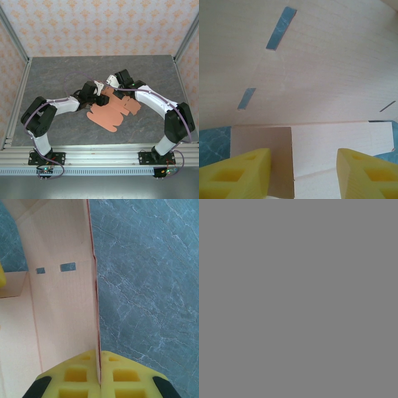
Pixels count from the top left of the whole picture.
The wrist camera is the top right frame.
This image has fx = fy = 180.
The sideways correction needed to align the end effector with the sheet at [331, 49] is 1.3 centimeters right.
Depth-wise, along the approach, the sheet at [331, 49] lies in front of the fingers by 2.1 centimeters.
